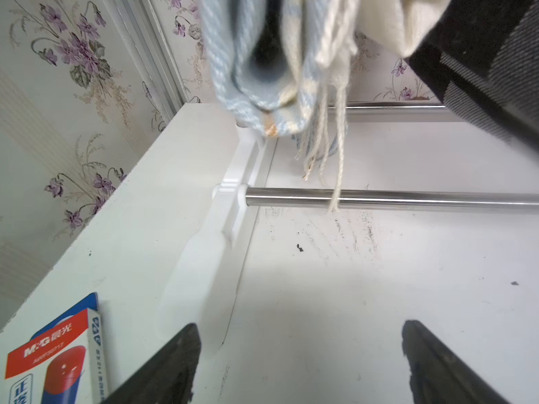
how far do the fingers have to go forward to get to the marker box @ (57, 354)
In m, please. 0.03m
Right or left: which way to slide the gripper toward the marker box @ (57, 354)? left
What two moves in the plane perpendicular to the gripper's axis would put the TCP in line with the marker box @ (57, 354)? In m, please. left by 0.16m, then down by 0.07m
